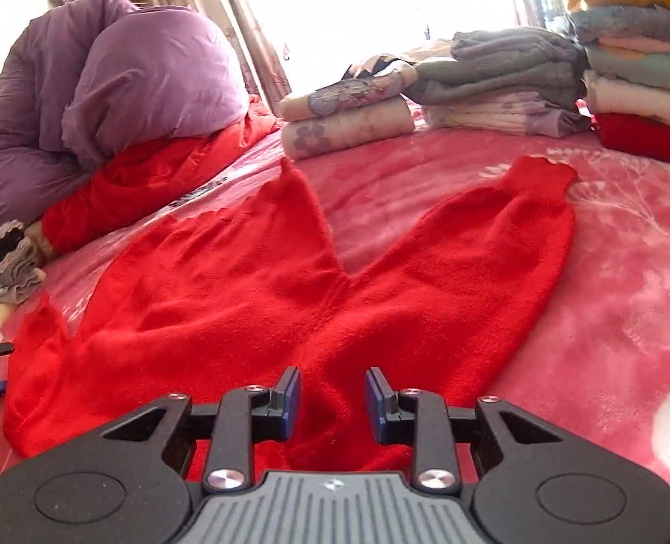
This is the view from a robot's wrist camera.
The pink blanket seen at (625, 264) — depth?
The depth of the pink blanket seen at (625, 264) is 18.1cm.
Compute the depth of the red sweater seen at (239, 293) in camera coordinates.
The z-distance from the camera to the red sweater seen at (239, 293) is 26.9cm.
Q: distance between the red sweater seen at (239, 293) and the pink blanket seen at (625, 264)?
The estimated distance from the pink blanket seen at (625, 264) to the red sweater seen at (239, 293) is 28.3cm.
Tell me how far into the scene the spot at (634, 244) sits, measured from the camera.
The distance between the lens and the spot at (634, 244) is 19.0cm.
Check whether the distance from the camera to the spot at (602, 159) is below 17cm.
no
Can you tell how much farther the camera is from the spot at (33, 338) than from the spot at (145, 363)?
The distance from the camera to the spot at (33, 338) minus the distance to the spot at (145, 363) comes out to 10.9cm.
